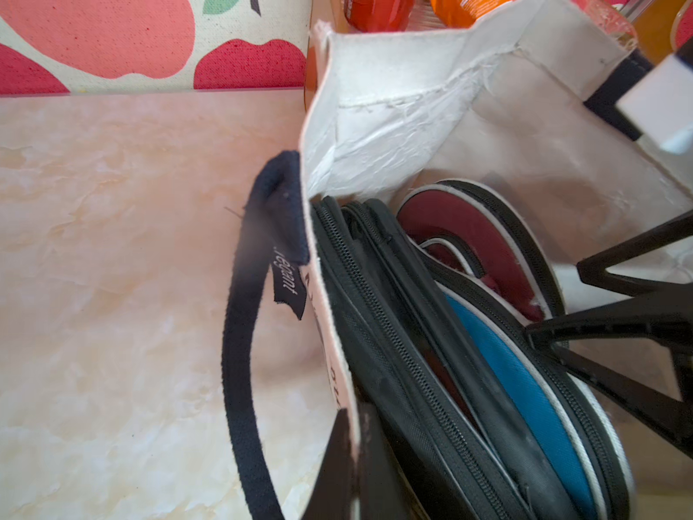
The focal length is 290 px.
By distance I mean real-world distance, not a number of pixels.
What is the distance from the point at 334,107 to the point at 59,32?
0.426 meters

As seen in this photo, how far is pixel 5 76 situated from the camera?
351 millimetres

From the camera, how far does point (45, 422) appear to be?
0.817ft

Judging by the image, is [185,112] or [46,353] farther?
[185,112]

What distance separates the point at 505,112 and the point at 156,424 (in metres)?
0.358

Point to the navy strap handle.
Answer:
(241,360)

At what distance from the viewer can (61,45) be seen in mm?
342

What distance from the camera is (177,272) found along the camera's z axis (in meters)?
0.315

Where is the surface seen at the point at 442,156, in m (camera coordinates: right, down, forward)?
(0.070, -0.071, 0.210)

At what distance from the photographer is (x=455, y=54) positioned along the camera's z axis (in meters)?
0.137

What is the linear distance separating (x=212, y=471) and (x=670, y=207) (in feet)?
1.187

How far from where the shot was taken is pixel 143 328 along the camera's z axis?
289 millimetres

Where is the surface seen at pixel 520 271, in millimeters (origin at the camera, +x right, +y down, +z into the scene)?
(99, 6, 164)

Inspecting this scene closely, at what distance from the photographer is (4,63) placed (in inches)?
13.41

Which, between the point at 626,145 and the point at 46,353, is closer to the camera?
the point at 626,145

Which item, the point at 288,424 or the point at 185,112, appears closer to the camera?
the point at 288,424

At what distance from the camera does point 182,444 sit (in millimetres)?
263

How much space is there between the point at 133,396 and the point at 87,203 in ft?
0.669
